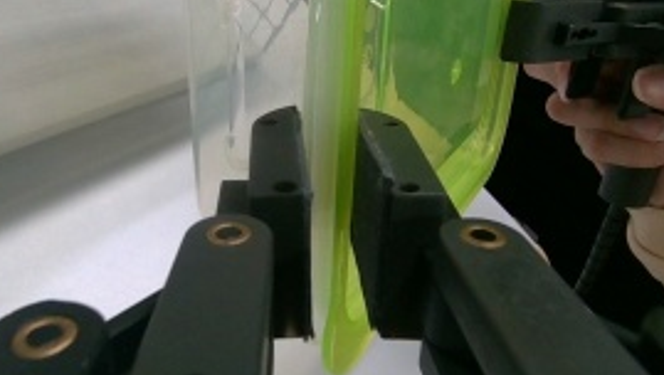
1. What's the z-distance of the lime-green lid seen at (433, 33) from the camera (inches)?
7.6 in
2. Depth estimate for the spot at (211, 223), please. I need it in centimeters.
7.7 cm
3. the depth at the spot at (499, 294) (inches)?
2.6 in
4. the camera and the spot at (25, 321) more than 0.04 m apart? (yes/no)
yes
